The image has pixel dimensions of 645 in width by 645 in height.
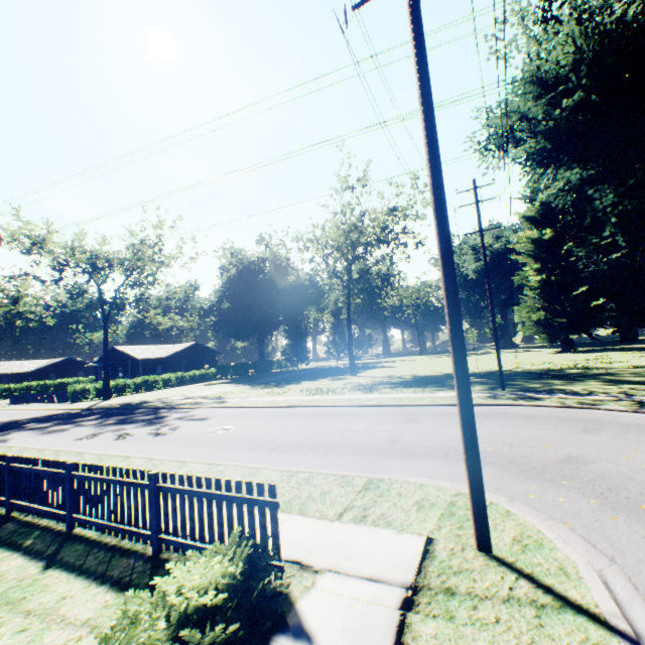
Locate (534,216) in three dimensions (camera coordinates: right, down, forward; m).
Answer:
(28.92, -14.50, 43.97)

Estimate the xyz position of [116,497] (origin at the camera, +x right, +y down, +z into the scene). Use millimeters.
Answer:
(-3725, 3160, 5828)

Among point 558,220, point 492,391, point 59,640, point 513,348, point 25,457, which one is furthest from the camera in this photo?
point 513,348

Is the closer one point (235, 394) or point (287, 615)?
point (287, 615)

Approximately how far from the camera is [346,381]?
1203 inches

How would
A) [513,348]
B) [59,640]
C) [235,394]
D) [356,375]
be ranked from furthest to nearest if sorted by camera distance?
[513,348]
[356,375]
[235,394]
[59,640]

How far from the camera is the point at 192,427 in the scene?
15273 mm

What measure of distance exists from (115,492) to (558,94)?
3813cm

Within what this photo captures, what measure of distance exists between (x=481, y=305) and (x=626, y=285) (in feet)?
85.6

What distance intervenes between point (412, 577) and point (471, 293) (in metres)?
79.3

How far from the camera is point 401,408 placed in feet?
50.2

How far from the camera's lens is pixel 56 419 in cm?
2255

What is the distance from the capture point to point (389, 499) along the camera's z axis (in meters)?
6.16

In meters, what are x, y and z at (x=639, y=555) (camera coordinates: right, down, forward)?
(4.10, 3.02, 4.17)

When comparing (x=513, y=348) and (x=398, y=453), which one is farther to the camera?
(x=513, y=348)

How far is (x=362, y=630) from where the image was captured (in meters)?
3.36

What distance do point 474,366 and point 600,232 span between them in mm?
22143

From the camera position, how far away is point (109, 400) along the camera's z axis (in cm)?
3359

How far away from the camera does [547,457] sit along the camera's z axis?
25.3 feet

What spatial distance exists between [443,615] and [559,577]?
1.56m

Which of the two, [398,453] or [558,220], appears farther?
[558,220]

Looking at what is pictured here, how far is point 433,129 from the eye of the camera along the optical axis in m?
4.91

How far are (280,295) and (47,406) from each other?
118 ft
